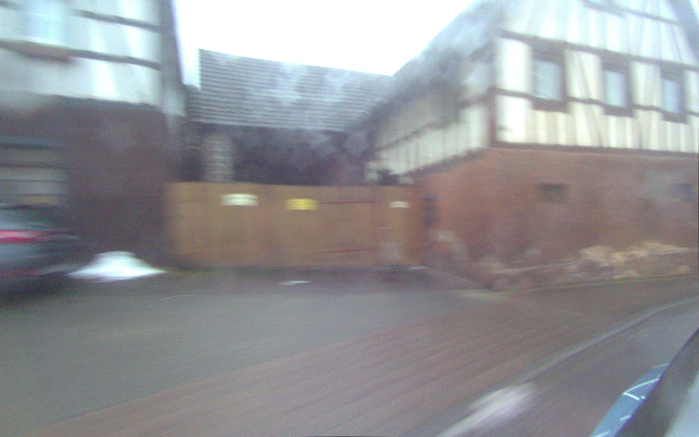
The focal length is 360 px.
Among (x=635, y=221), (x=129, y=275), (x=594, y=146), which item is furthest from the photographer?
(x=635, y=221)

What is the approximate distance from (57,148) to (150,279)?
316cm

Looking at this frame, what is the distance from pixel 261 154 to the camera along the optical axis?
19745 millimetres

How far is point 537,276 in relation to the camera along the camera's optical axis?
7004mm

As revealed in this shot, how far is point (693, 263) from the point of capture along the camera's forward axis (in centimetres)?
869

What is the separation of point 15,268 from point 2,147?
12.2 feet

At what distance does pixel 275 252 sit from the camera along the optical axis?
8.41 m

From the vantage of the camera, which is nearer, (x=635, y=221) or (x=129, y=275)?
(x=129, y=275)

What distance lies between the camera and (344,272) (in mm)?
8632

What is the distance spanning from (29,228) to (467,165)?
7.48 metres

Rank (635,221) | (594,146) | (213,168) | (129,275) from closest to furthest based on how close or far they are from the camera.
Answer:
(129,275) → (594,146) → (635,221) → (213,168)

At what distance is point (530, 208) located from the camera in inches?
280

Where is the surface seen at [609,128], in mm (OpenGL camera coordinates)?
(5718, 1775, -7794)

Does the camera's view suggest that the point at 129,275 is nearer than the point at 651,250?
Yes

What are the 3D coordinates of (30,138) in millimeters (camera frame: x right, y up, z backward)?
(-6066, 1397, -6968)

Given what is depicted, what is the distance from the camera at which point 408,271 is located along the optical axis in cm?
879

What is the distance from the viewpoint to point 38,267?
5009 mm

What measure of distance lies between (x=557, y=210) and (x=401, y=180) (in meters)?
4.29

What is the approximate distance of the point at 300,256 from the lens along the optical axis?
855cm

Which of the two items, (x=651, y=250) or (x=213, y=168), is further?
(x=213, y=168)

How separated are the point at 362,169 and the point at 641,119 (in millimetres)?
8774

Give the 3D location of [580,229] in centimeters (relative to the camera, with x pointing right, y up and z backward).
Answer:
(493, -31, -756)

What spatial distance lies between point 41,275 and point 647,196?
1166 cm
